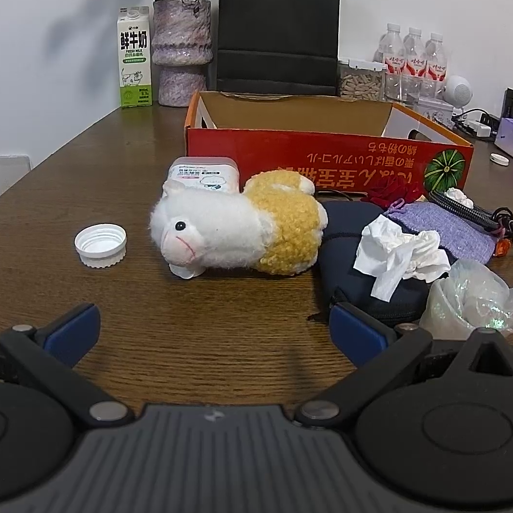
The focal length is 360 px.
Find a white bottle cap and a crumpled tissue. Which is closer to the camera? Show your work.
White bottle cap: pixel (101, 245), depth ≈ 27.0 cm
Crumpled tissue: pixel (398, 253), depth ≈ 18.2 cm
Comparison: 18.2 < 27.0
Closer: crumpled tissue
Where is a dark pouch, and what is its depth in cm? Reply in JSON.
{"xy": [359, 275], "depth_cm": 21.4}
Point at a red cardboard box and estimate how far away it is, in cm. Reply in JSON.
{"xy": [315, 157], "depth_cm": 35.4}
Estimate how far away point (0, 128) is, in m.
0.974
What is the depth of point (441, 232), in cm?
26.0
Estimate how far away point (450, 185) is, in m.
0.367
